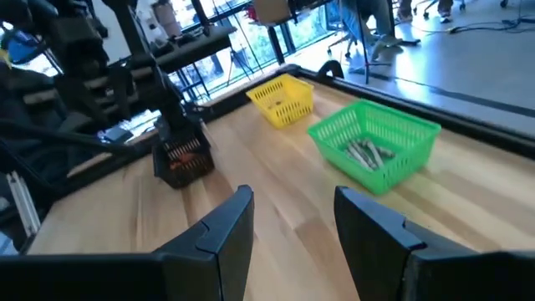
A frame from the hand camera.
How far must I translate sideways so my jaws align with the green bin near (398, 132)? [centimetres] Spell it out.
seventeen centimetres right
How far in front of the tool tip does the green bin near (398, 132) sit along the approach axis, ignoring sideways offset? [centimetres] Spell it out.
twenty-eight centimetres
